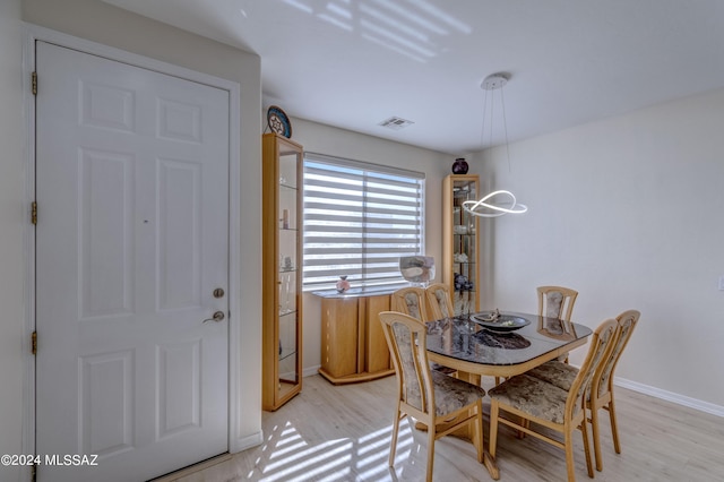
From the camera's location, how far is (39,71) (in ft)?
5.16

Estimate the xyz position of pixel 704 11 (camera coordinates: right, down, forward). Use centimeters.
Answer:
(188, -126, 173)

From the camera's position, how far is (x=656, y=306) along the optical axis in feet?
9.64

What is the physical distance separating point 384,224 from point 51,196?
119 inches

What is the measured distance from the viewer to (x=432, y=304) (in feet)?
9.66

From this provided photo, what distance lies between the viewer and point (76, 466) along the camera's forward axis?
1.65 m

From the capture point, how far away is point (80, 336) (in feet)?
5.49

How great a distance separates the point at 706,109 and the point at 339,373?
4073 mm

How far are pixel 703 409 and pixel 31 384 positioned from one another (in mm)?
4707

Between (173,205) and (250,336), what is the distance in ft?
3.29

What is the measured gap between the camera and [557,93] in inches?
107

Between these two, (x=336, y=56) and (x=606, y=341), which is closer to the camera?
(x=606, y=341)

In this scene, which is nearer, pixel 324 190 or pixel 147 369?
pixel 147 369

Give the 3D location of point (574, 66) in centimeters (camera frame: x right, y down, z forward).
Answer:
(153, -126, 228)

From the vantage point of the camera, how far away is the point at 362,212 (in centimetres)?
378

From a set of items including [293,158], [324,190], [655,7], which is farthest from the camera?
[324,190]

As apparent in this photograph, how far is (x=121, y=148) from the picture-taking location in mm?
1768

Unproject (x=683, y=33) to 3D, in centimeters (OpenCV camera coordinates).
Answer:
(195, -126, 191)

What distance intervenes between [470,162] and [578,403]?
3426 millimetres

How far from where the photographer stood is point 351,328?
3.26 metres

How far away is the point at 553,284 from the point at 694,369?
1.29 metres

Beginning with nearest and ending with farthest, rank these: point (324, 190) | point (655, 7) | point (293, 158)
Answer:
point (655, 7)
point (293, 158)
point (324, 190)

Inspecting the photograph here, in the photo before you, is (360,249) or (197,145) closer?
(197,145)
